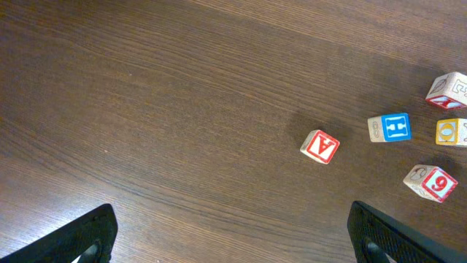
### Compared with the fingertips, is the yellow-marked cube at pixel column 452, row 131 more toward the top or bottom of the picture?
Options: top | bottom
top

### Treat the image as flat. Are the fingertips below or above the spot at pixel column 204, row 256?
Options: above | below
above

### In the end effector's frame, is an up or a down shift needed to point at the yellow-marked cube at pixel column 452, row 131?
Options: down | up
down

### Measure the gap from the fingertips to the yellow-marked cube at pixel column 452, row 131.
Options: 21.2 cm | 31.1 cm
31.1 cm

